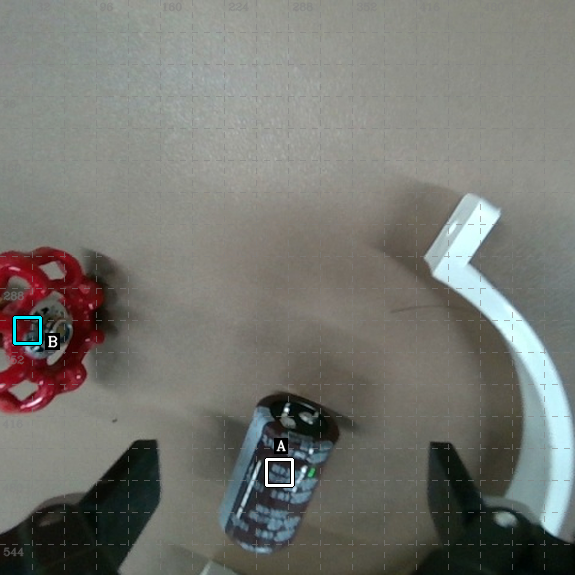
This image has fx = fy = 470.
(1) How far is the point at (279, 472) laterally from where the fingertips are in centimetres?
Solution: My estimate is 0.4 cm to the left.
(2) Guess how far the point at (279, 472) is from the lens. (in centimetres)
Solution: Roughly 15.3 cm.
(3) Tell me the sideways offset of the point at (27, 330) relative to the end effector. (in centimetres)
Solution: Probably 7.1 cm to the left.
